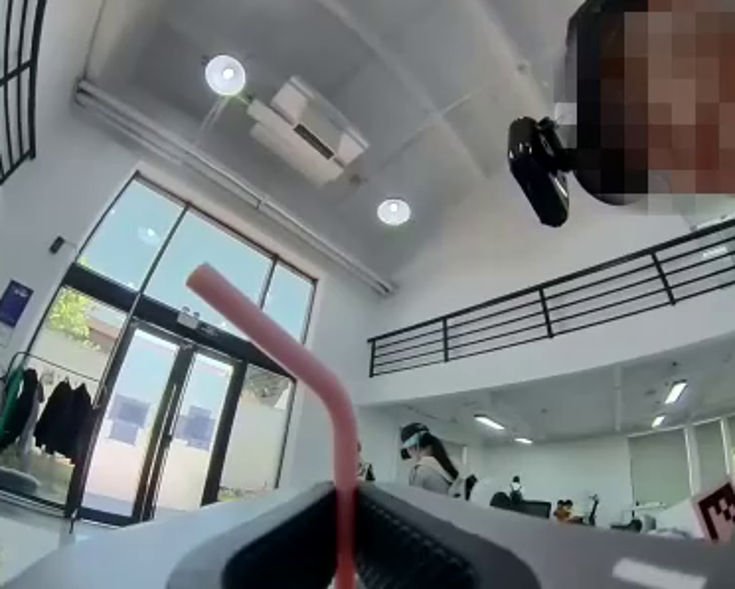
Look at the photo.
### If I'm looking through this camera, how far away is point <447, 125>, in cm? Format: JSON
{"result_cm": 464.3}

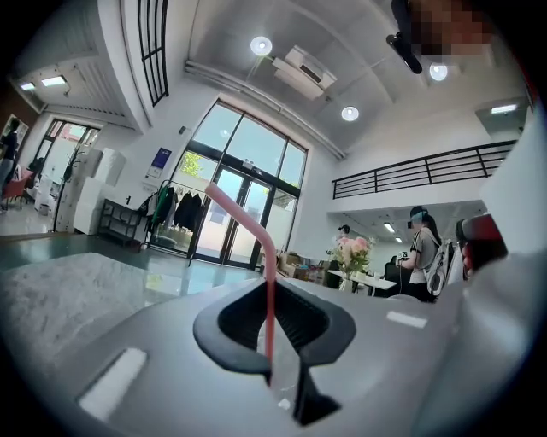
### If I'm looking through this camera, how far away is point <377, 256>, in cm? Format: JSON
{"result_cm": 561.8}

